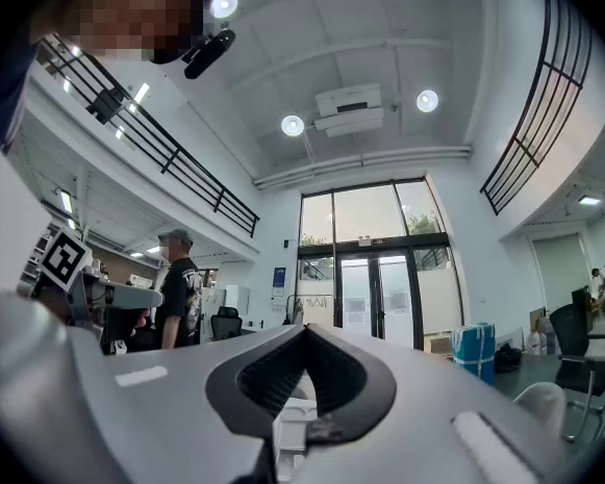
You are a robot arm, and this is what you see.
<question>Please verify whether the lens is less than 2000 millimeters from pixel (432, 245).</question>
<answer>no</answer>
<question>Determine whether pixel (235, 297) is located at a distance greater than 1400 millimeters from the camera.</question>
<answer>yes</answer>
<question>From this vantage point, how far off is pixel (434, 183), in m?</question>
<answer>2.764 meters</answer>
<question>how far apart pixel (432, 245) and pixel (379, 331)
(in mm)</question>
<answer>2006 millimeters</answer>
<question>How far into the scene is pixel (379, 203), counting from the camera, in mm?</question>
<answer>3452 millimeters</answer>
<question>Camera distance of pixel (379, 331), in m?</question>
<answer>2.443 meters</answer>
